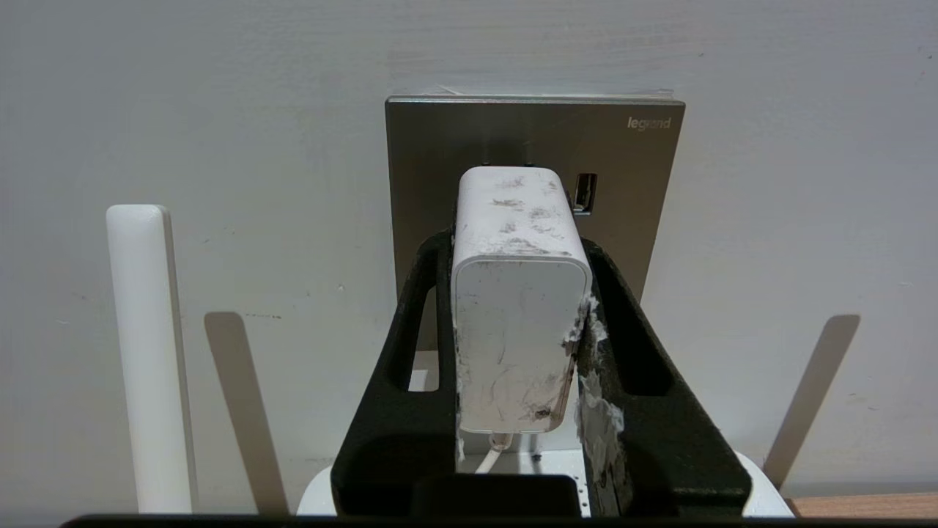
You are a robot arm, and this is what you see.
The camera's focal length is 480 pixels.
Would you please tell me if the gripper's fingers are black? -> Yes, they are black.
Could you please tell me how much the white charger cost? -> I'm sorry, but the photo doesn't show what the charger cost.
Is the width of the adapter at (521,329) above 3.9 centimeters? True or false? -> false
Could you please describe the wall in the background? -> It is a plain, light grey wall with a few faint marks and scuffs.
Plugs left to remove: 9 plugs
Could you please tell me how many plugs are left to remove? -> There are 9 plugs left to remove.
